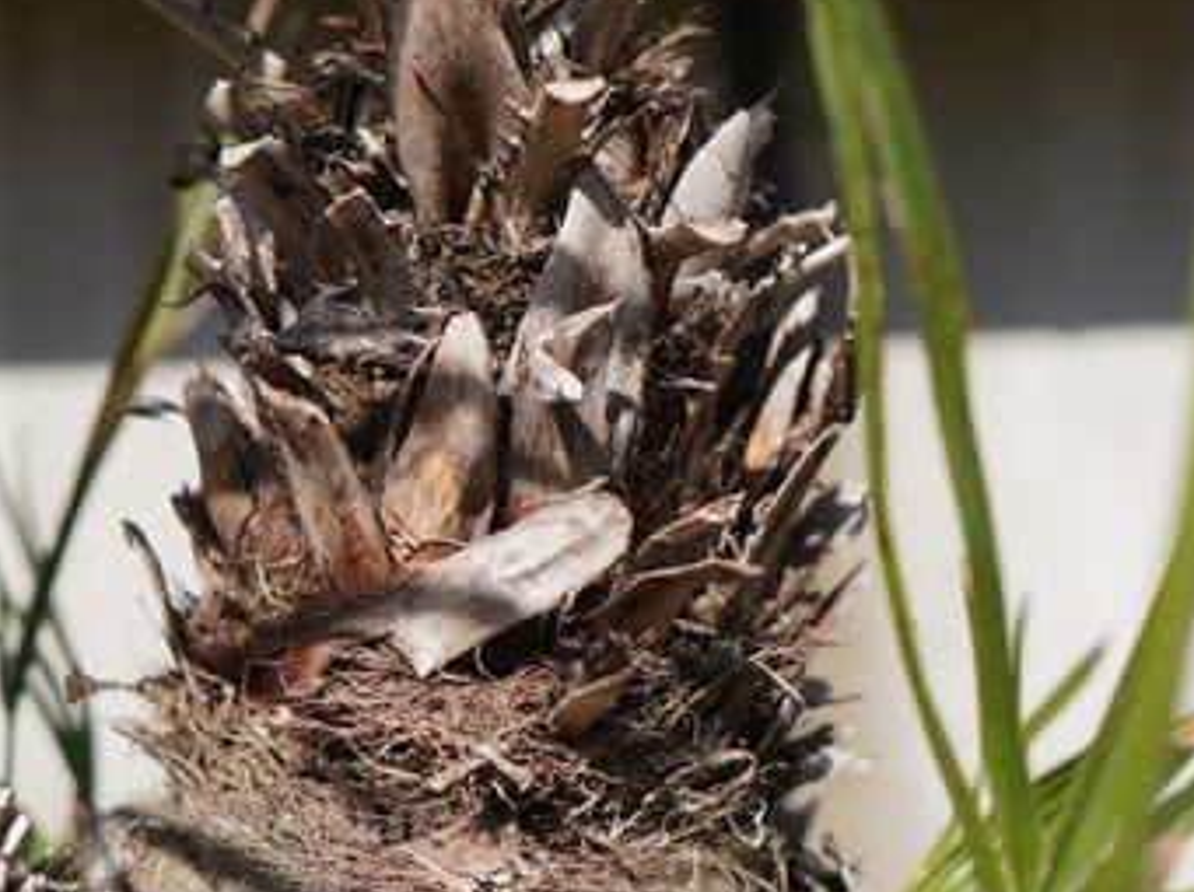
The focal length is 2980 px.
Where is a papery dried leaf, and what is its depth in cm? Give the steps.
Location: (579, 351)
Edge pixels: (547, 498), (611, 187)
Apparent size = √((611 - 547)² + (498 - 187)²) = 318 px
True size ≈ 6.0 cm
Distance from the camera = focal length · true size / apparent size = 2980 · 6.0 / 318 = 56.2 cm
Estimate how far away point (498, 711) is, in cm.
57.3
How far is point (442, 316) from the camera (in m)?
0.570
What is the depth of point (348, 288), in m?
0.579
